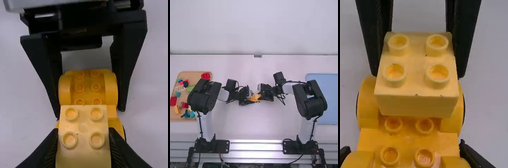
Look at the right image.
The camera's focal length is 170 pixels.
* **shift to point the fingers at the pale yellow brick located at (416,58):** 0.2in right, 2.1in up
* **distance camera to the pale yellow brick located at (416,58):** 2.9in
